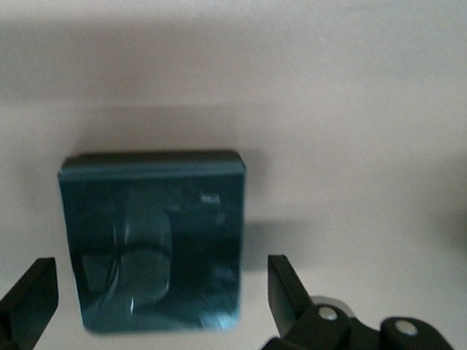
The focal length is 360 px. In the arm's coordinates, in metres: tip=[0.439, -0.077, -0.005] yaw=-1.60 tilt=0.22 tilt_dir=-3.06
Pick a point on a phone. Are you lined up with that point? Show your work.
Phone: pixel (152, 238)
Spot straight below the gripper: (162, 262)
Offset right in the picture ~ -0.003 m
Offset up in the picture ~ 0.024 m
Picture right, in the arm's axes = (cos(yaw), sin(yaw)) = (cos(-1.60), sin(-1.60)) = (-0.029, -1.000)
Picture up, in the arm's axes = (-sin(yaw), cos(yaw)) = (1.000, -0.029)
Move = offset right * picture right + offset up * picture up = -0.003 * (-0.029, -1.000) + 0.024 * (1.000, -0.029) = (0.024, 0.002) m
Target = tip + move = (0.439, -0.077) + (0.024, 0.002) = (0.463, -0.075) m
Length of the move = sqrt(0.024**2 + 0.002**2) = 0.024 m
Lined up (within 0.02 m)? 0.024 >= 0.02, so no
